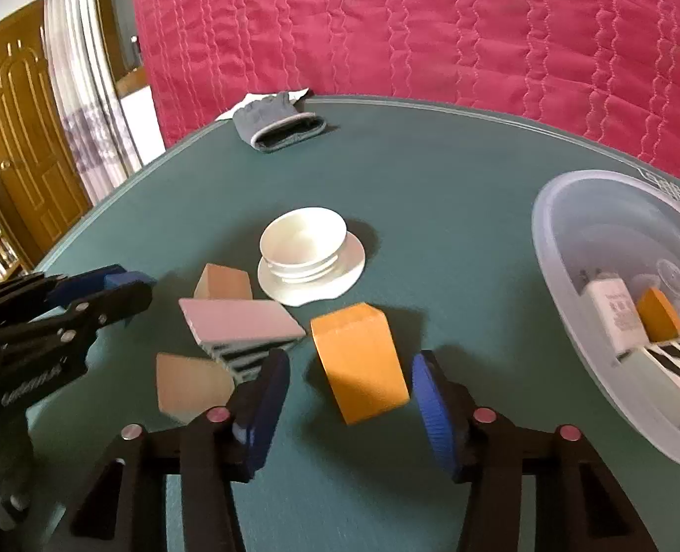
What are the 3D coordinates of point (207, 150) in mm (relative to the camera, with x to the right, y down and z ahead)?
(-175, -165, 352)

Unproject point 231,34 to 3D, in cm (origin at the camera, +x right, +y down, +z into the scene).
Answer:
(-21.5, -46.6, 42.4)

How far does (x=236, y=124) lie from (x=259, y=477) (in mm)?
413

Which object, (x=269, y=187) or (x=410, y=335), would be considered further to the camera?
(x=269, y=187)

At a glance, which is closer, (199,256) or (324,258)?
(324,258)

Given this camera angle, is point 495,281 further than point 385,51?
No

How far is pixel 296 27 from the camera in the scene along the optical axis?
377mm

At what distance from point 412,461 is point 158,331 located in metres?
0.158

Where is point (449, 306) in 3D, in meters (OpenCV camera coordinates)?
(0.056, 0.016, 0.149)

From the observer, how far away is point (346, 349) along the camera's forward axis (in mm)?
116

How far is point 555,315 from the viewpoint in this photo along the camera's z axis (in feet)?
0.437

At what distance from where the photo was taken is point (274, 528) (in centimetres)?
8.8

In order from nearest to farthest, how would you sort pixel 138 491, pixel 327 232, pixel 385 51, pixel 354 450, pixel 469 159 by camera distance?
pixel 138 491, pixel 354 450, pixel 327 232, pixel 469 159, pixel 385 51

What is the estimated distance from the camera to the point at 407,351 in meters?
0.136

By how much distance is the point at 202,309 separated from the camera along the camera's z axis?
0.123 metres

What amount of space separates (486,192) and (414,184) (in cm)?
5.8

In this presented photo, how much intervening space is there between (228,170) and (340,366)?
262 millimetres

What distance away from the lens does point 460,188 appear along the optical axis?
0.218 m

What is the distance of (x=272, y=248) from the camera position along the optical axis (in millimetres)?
164

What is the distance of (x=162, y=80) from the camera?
1.906 feet

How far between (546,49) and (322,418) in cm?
46.5

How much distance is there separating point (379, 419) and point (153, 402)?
11.8cm

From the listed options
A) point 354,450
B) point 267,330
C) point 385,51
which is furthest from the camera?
point 385,51
